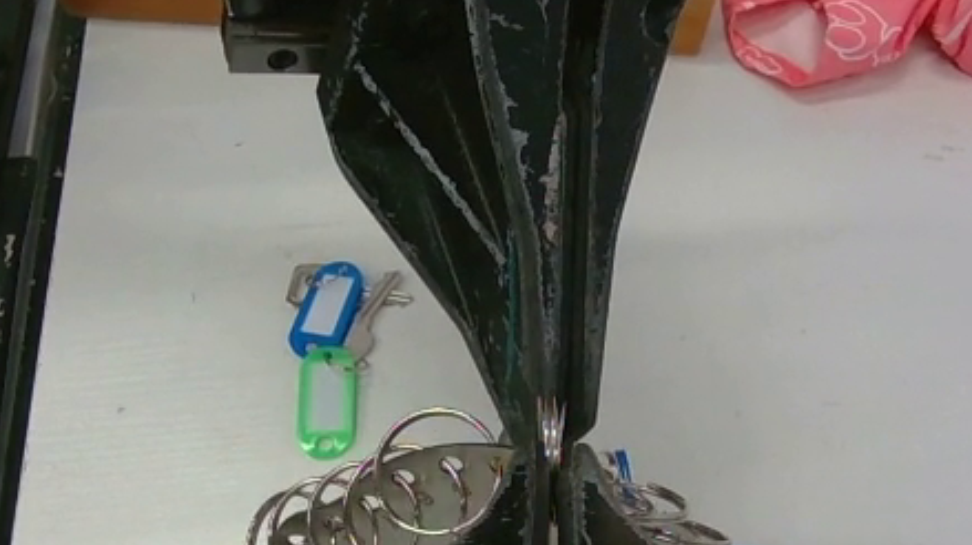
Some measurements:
- Which side of the image should the blue tag at (x=326, y=315) move toward to become horizontally centred?
= right
- is the claw on the right of the glossy green plastic tag at (x=331, y=371)? Yes or no?
= yes
